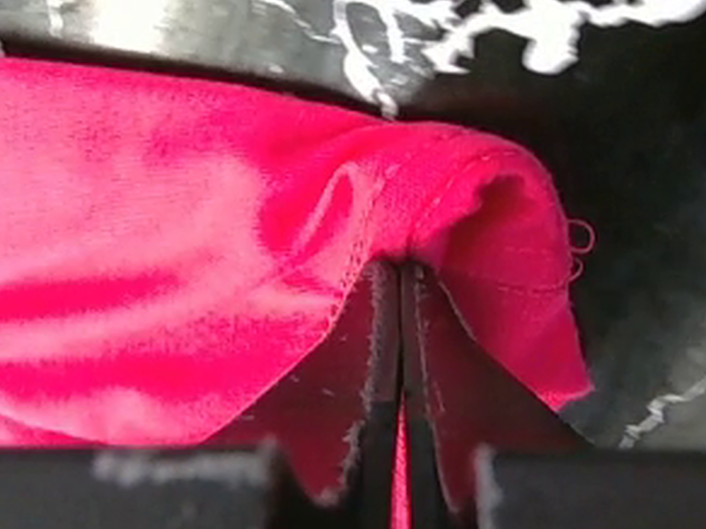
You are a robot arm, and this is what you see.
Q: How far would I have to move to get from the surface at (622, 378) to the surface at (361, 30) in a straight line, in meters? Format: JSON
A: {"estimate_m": 0.070}
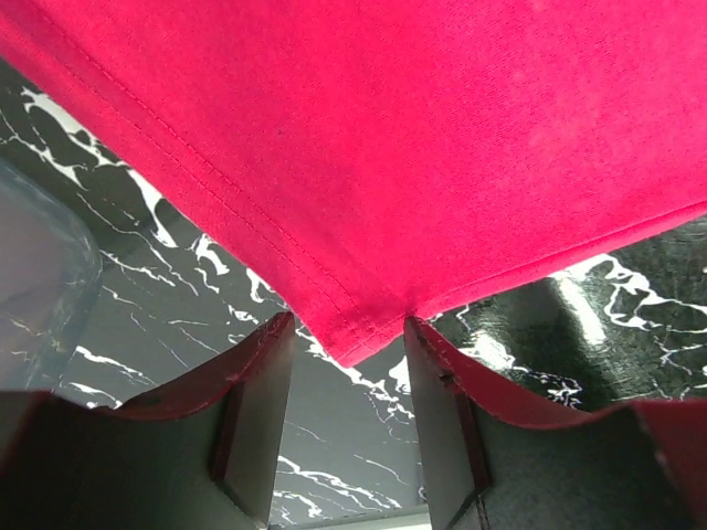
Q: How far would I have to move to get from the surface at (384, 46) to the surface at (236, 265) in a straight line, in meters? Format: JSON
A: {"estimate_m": 0.089}
